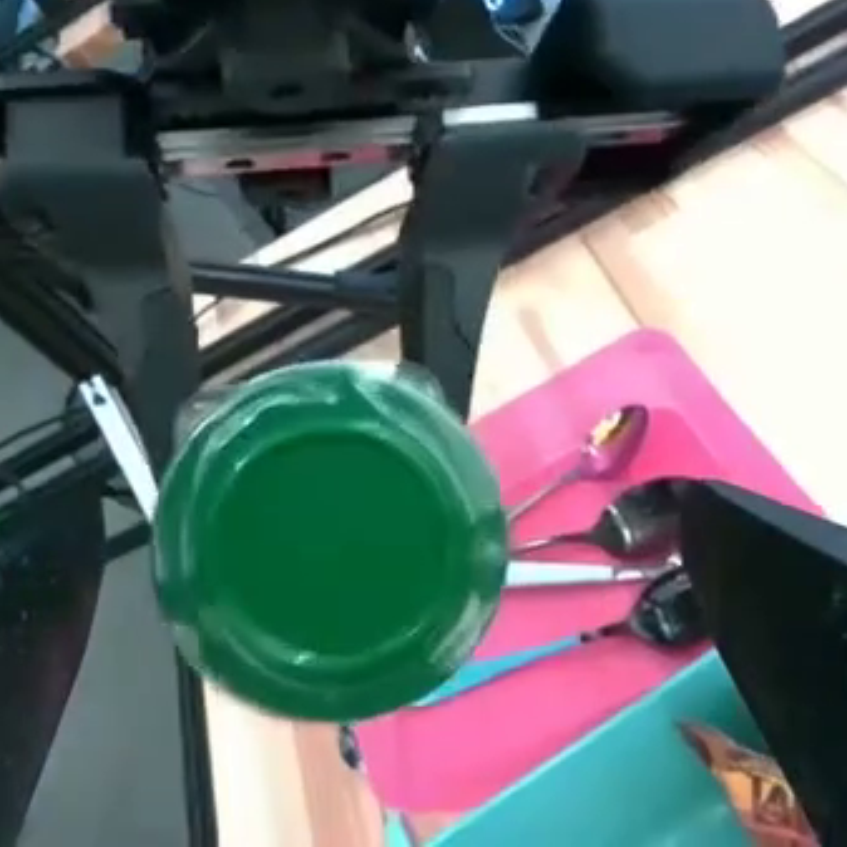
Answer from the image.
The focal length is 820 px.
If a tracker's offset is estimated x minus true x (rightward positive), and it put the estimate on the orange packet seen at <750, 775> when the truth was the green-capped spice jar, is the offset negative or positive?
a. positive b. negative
a
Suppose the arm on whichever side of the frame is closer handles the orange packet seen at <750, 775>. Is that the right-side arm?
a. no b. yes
b
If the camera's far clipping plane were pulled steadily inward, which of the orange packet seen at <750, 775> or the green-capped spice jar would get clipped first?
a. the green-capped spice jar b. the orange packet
b
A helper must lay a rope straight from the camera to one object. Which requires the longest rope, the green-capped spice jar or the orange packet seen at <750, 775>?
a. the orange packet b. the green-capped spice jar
a
